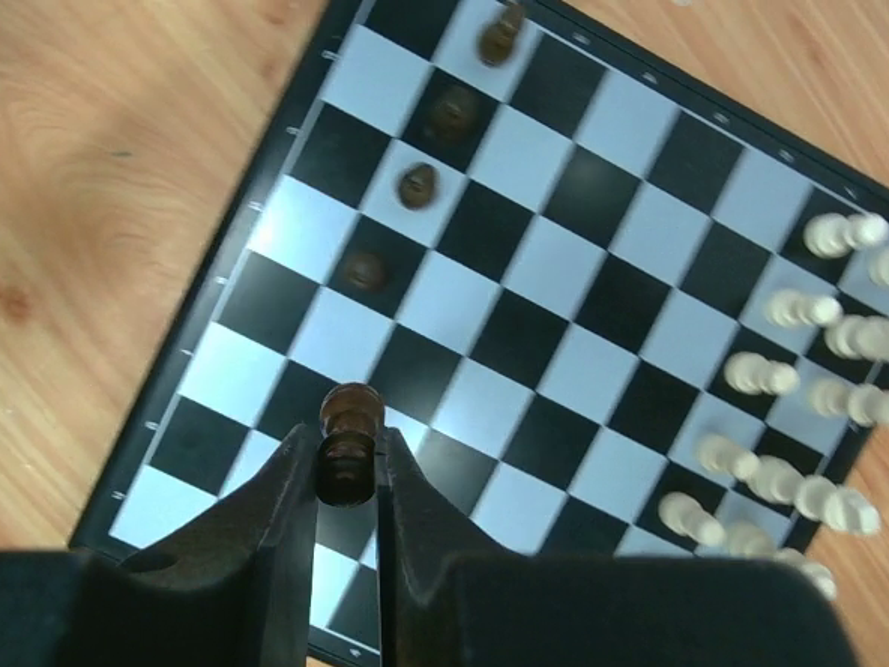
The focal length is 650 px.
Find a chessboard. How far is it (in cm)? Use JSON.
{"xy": [523, 233], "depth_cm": 25.5}
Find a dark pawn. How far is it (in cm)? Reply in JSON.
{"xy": [418, 187], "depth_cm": 23.0}
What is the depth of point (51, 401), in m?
0.27
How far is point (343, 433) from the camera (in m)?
0.14
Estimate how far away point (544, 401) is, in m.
0.26
